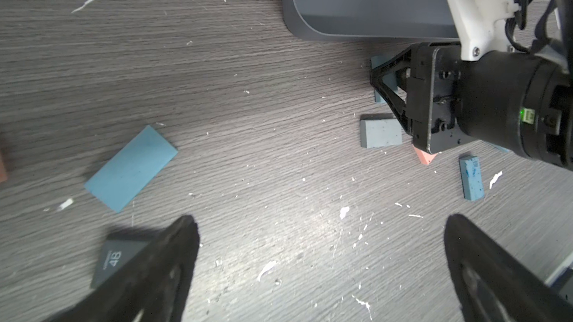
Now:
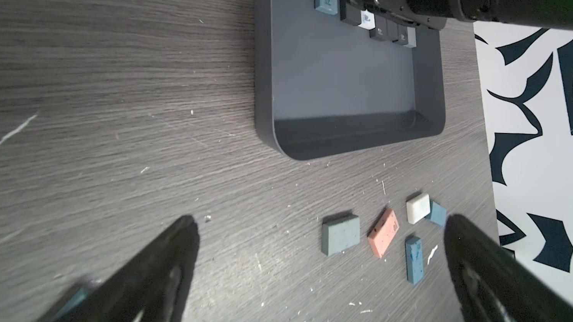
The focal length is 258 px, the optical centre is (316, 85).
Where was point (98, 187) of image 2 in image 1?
[154, 50]
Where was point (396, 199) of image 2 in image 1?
hidden
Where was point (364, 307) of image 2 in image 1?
[412, 211]
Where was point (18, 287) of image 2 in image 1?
[106, 114]
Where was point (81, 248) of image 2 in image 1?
[146, 95]
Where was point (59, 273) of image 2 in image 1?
[133, 111]
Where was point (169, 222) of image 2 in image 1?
[213, 89]
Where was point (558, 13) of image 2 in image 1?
moved
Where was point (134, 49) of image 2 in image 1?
out of view
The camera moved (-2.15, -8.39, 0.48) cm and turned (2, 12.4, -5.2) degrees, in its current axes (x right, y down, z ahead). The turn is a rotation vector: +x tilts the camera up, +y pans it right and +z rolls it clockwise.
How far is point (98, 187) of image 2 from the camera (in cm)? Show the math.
Same point in image 1: (154, 50)
Lens distortion: small, but non-square pixels can throw off triangulation
Estimated depth ≈ 14.8 cm
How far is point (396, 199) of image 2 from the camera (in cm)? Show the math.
Same point in image 1: hidden, so can't triangulate
Estimated depth ≈ 33.4 cm
